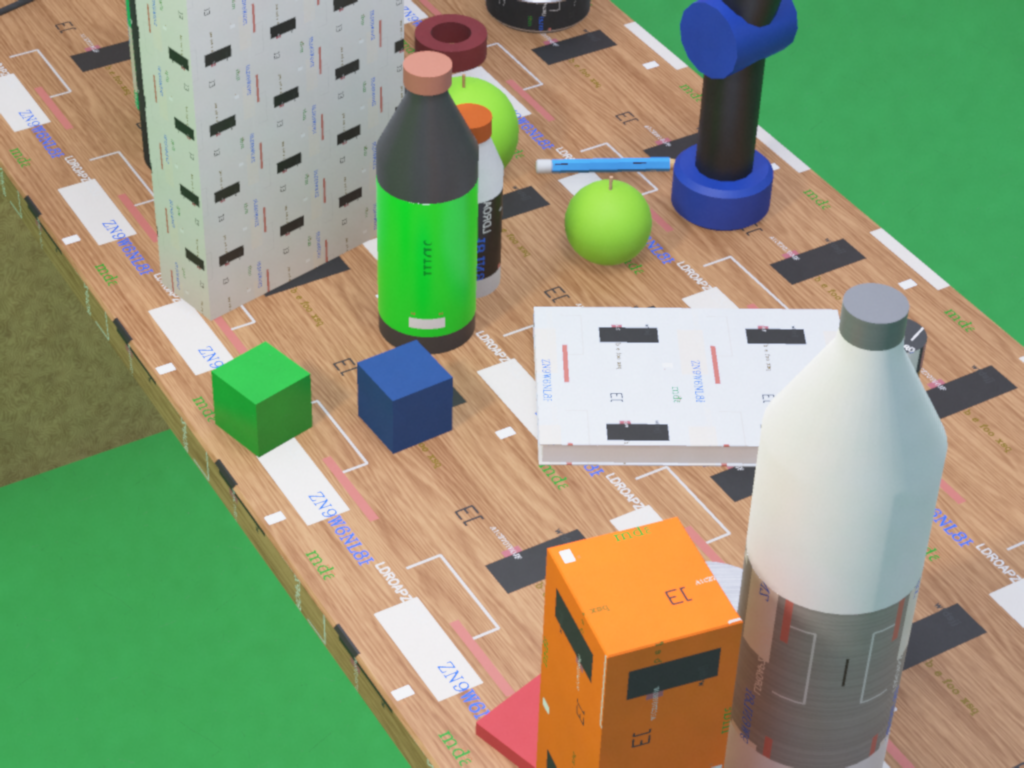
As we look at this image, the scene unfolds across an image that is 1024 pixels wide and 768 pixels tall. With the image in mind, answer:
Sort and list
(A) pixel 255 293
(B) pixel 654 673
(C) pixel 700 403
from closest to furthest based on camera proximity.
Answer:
1. (B) pixel 654 673
2. (C) pixel 700 403
3. (A) pixel 255 293

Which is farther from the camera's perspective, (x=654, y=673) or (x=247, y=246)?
(x=247, y=246)

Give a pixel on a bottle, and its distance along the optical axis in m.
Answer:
(836, 547), 1.046 m

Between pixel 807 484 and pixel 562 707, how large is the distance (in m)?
0.17

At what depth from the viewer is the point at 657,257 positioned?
5.091 ft

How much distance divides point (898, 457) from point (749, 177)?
57.4 centimetres

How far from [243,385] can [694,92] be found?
51.7 centimetres

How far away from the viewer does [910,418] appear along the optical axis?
1024 mm

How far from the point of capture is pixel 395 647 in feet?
4.14

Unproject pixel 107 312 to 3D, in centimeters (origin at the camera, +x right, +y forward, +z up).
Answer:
(-27.1, 149.0, 4.8)

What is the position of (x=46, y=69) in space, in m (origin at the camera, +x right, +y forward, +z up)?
(-0.359, 1.717, 0.243)

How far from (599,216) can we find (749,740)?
0.46m

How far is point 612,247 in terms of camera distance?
4.958 ft

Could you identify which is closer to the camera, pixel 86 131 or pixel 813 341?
pixel 813 341

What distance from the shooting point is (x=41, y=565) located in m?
2.37

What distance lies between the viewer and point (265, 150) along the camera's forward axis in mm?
1438

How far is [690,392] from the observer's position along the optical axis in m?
1.41

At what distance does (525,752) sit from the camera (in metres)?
1.19

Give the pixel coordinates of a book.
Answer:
(665, 381)
